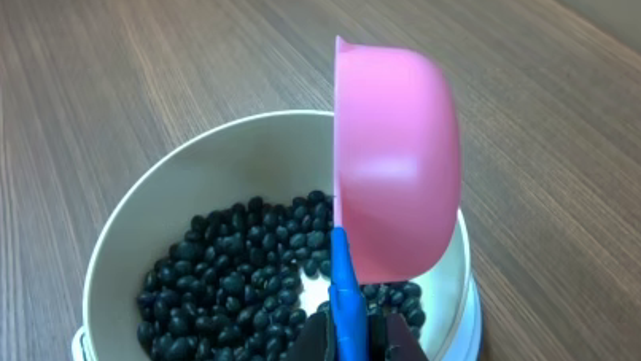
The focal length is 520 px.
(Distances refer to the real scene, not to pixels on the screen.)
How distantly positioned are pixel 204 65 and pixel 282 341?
0.303 meters

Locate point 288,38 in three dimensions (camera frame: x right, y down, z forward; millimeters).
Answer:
(-29, -135, 489)

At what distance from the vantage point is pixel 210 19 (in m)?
0.526

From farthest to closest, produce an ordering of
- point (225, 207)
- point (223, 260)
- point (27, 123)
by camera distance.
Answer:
point (27, 123)
point (225, 207)
point (223, 260)

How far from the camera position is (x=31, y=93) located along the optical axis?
491 millimetres

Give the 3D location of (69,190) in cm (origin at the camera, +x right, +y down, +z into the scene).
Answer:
(-19.1, 0.7, 41.1)

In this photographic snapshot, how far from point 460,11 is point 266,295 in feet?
1.120

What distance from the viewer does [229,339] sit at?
0.828 feet

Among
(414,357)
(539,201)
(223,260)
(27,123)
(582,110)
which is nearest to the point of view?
(414,357)

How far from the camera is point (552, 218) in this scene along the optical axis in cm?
33.4

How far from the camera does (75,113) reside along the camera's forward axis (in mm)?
465

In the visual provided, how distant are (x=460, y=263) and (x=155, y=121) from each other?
314mm

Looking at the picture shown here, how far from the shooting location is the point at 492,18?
46.8 centimetres

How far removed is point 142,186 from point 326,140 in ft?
0.323

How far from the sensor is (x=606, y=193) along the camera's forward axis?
339 mm

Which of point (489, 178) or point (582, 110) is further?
point (582, 110)

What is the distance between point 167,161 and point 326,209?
0.090m

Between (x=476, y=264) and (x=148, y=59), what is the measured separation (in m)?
0.357

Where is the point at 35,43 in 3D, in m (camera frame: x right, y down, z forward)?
(-0.289, -0.140, 0.540)

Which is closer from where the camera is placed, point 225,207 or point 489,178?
point 225,207

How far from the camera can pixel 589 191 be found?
0.342 meters

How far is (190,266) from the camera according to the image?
0.899 ft

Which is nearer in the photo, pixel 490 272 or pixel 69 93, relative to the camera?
pixel 490 272
